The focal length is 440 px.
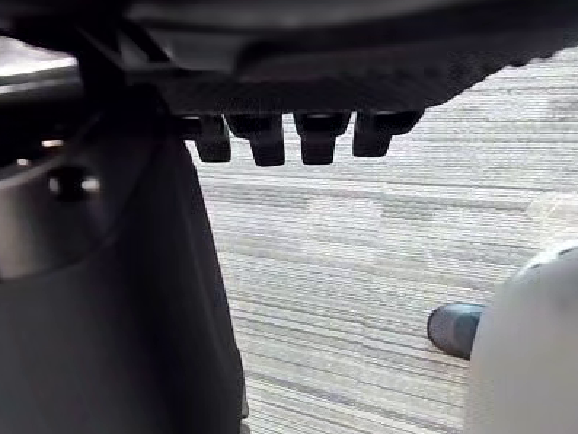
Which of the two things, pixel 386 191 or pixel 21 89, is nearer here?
pixel 21 89

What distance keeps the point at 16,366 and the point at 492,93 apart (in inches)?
24.40

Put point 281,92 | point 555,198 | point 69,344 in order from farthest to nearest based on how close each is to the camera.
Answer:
1. point 555,198
2. point 281,92
3. point 69,344

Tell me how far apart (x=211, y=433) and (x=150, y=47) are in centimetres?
5.1

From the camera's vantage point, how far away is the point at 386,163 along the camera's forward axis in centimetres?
60.1

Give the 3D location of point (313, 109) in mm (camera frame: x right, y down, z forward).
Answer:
(4, -18, 76)

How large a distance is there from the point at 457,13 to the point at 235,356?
58 mm

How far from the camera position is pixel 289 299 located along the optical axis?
616mm

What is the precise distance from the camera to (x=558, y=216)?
0.515 meters

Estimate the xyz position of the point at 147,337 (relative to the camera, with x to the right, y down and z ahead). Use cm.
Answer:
(-1.6, 1.4, 5.0)

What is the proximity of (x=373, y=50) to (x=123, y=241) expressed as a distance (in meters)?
0.037

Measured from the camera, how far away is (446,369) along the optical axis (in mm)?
527

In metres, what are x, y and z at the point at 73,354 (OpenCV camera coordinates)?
(-0.023, 0.015, 0.046)

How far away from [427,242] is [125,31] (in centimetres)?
55.1

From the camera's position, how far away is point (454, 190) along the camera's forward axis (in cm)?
56.1

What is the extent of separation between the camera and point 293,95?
2.64 inches

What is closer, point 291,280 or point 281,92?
point 281,92

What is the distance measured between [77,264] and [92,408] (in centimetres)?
1.7

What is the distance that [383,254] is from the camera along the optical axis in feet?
1.899

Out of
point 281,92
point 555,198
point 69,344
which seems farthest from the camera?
point 555,198

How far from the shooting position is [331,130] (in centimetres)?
11.9

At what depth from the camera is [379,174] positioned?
602 millimetres

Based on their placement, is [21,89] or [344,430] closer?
[21,89]
